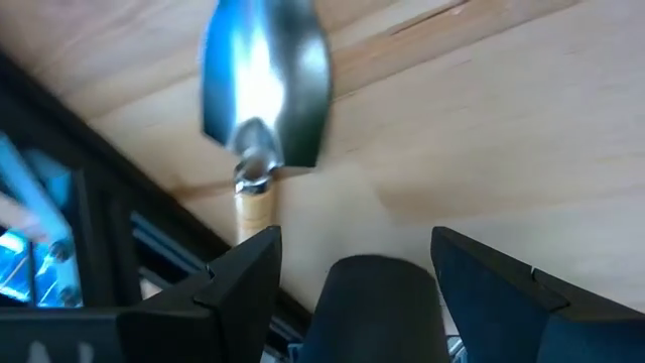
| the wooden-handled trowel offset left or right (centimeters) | 3 left |
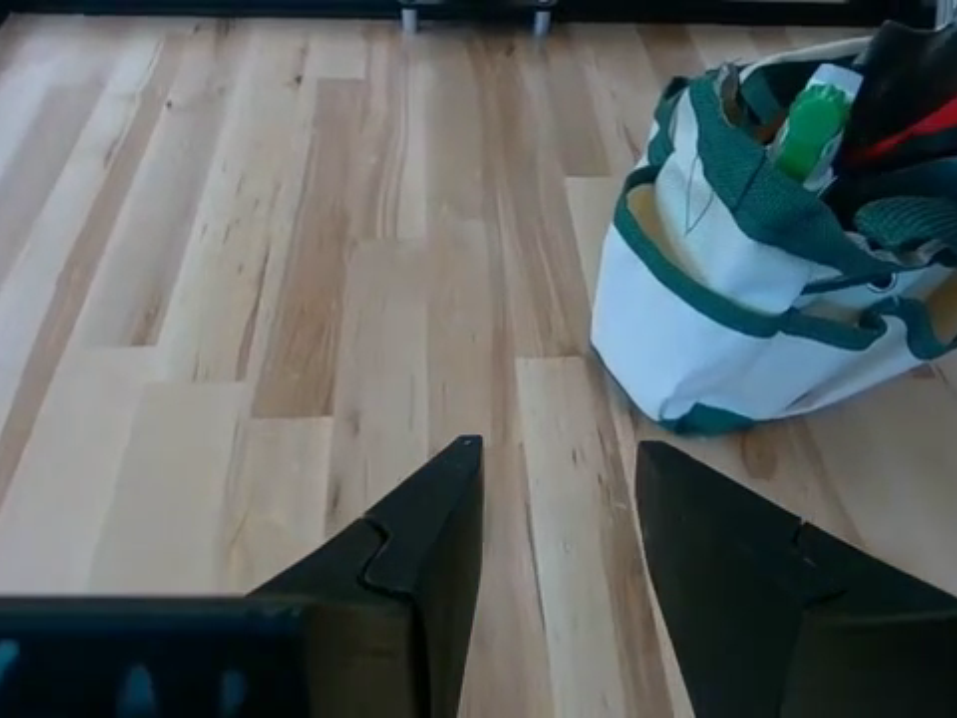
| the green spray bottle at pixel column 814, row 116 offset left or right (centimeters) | 8 right |
